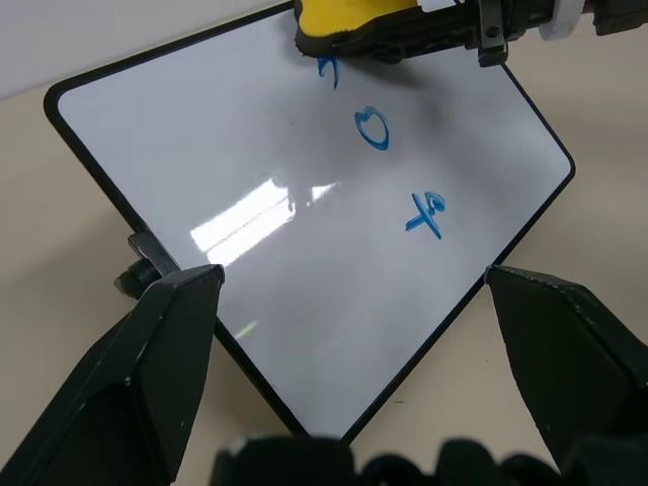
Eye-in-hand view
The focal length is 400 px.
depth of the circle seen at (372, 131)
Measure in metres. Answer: 0.216
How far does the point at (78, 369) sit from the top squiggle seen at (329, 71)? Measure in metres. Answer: 0.195
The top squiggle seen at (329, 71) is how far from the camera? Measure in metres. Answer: 0.214
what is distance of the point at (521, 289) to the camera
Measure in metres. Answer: 0.090
